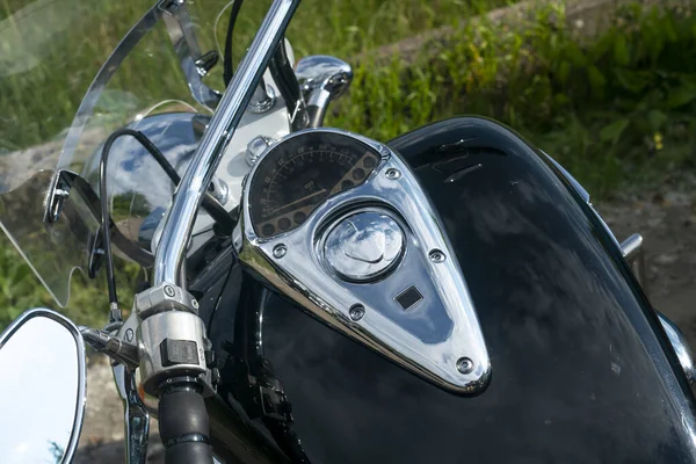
> please estimate depth for the chrome fuel cap at (364,246)
A. 1.85 m
B. 1.31 m
B.
> Is the spot at pixel (5,186) less than 2.6 m from the camera?
A. No
B. Yes
B.
> Checking: how far is the speedometer needle at (301,200) from my camera right now?
A. 4.41 m
B. 1.36 m
C. 7.93 m
D. 2.45 m
B.
> How far from the chrome handlebar clamp at (171,338) is the chrome fuel cap at (364,246)?
A. 0.14 m
B. 0.21 m
B.
